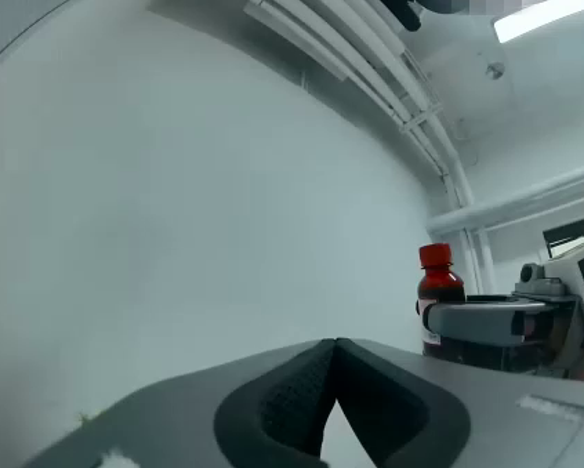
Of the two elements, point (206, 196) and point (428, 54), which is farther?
point (428, 54)

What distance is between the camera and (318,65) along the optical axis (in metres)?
1.365

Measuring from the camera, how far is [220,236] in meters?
0.714

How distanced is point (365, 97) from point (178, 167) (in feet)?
5.140

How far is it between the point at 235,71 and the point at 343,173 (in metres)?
0.800

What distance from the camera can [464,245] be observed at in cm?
150.9

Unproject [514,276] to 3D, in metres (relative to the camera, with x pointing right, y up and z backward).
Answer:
(1.968, -0.395, -1.193)

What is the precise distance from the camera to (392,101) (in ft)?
3.952

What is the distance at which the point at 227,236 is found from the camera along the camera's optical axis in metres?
0.727

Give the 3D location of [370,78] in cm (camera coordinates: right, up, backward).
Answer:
(46.1, 102.6, -110.1)

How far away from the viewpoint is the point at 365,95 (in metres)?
1.487

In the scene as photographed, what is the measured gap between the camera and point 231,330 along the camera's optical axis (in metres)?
0.642

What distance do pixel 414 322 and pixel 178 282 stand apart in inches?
53.98

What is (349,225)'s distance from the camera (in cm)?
106.9

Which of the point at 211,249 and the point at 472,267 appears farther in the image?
the point at 472,267

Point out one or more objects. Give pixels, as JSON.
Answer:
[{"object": "small bottle", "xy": [436, 283]}]

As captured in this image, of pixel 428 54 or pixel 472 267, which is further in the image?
pixel 472 267

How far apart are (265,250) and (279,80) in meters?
0.996
